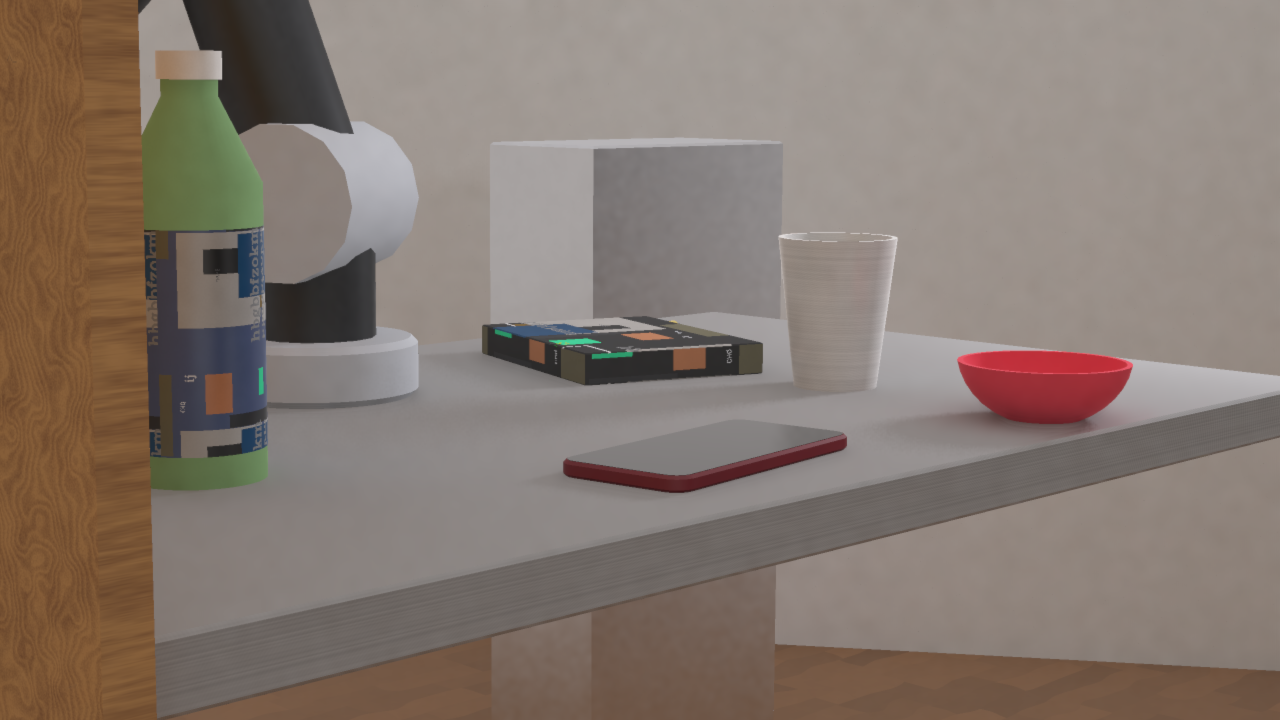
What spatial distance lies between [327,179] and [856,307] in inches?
12.77

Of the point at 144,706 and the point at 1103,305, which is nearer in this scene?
the point at 144,706

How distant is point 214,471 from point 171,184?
5.20 inches

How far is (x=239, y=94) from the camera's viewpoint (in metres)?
1.169

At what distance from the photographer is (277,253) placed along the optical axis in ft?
3.800

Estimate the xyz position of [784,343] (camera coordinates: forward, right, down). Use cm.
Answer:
(146.5, 10.4, -1.2)

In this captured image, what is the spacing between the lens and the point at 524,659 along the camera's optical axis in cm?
308.6

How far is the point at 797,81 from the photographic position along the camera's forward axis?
149.25 inches

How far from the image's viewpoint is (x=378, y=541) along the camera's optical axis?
32.76 inches

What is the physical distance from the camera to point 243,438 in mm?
941

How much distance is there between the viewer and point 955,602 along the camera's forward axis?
3872mm

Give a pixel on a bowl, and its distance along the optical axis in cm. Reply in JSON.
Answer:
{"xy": [1044, 389], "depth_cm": 110.2}

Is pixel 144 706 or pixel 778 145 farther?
pixel 778 145

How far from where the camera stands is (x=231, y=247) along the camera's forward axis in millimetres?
925

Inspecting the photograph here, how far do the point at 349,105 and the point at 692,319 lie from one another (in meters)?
2.455

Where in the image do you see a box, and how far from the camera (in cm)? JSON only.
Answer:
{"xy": [621, 350], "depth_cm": 126.8}

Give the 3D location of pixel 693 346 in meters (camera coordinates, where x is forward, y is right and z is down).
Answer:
(1.289, 0.034, -0.009)

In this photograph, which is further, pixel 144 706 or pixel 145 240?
pixel 145 240

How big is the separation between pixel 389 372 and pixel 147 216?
0.282 meters
